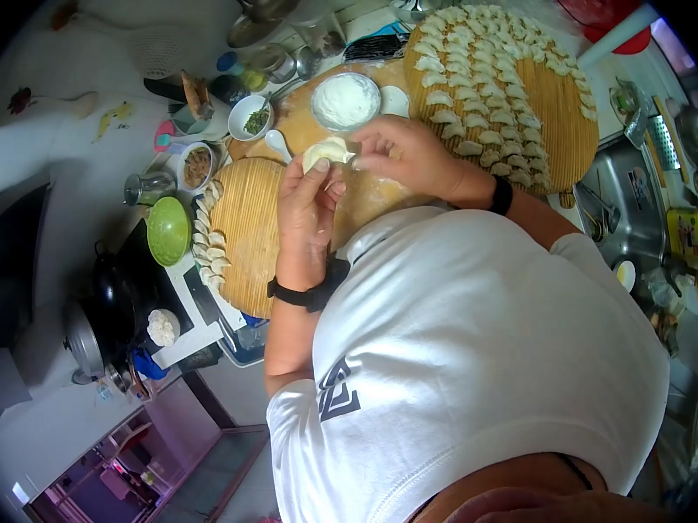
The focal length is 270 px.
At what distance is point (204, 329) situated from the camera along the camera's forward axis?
74.1cm

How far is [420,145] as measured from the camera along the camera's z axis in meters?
0.258

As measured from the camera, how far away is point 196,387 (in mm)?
1952

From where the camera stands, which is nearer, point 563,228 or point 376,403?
point 376,403

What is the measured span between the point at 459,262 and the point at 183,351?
3.136ft

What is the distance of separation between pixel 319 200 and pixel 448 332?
0.254 m

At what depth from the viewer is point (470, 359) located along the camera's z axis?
0.152 m

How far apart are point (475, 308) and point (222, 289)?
0.681 m

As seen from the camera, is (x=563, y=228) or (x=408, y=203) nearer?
(x=563, y=228)

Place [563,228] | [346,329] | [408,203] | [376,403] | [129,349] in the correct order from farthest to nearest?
1. [129,349]
2. [408,203]
3. [563,228]
4. [346,329]
5. [376,403]

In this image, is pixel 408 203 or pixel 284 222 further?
pixel 408 203

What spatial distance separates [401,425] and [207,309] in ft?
2.454

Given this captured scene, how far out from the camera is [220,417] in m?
1.891

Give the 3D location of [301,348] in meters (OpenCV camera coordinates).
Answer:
(-0.065, 0.119, 0.351)

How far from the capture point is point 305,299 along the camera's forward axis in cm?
34.5

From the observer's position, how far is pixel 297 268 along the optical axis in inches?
13.07

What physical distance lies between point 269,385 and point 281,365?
43mm

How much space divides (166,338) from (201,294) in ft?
0.654

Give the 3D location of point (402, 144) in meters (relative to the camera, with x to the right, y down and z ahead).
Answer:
(0.057, -0.125, 0.262)

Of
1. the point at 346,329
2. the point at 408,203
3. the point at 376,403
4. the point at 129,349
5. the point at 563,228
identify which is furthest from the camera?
the point at 129,349

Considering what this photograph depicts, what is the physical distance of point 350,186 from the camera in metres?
0.545

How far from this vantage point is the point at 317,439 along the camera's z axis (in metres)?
0.181

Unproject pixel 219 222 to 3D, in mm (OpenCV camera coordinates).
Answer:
(-334, -106, 635)
